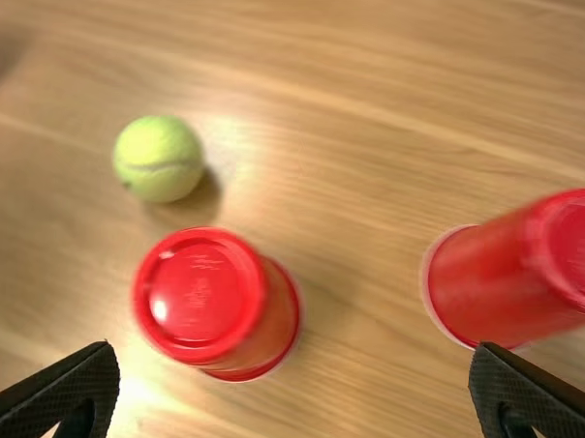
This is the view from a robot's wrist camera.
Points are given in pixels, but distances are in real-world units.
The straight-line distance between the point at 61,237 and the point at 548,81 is 0.443 metres.
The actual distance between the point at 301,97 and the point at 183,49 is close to 0.126 metres.
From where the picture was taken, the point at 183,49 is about 0.360 metres away.
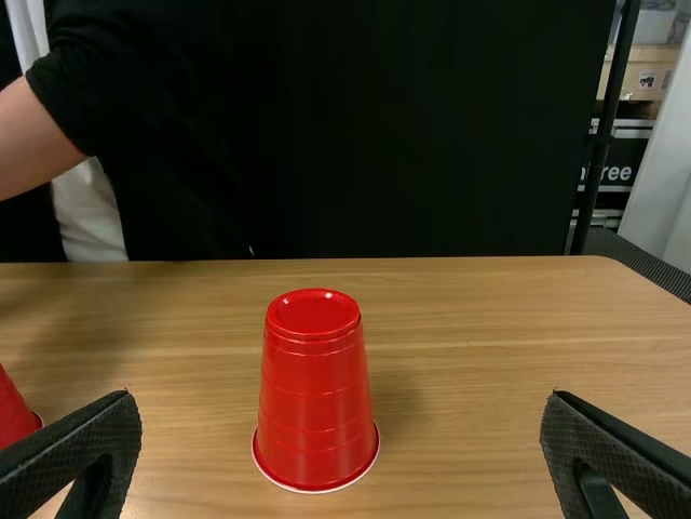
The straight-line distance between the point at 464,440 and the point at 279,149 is 0.502 metres.
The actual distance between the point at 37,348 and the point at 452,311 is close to 0.454 metres.
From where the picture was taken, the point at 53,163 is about 0.441 metres away.
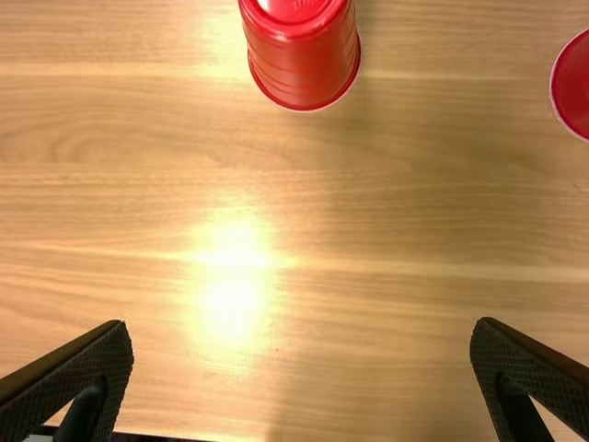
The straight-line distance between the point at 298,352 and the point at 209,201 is 0.159 metres.
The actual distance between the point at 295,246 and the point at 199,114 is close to 0.144 metres.
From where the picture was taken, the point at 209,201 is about 0.322 metres away.
